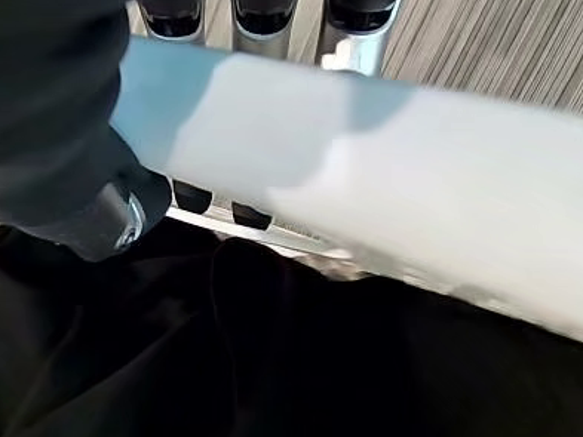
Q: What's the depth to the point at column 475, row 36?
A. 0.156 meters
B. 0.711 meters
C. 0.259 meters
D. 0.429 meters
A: B
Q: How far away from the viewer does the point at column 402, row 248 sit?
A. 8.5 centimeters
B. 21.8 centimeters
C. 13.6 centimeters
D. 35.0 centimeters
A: A
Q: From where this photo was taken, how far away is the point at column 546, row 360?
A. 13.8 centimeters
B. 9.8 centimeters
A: A
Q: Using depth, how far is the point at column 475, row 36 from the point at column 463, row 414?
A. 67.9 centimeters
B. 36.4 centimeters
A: A
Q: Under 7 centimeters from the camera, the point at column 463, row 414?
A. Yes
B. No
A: B
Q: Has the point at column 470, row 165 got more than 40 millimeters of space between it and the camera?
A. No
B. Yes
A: B
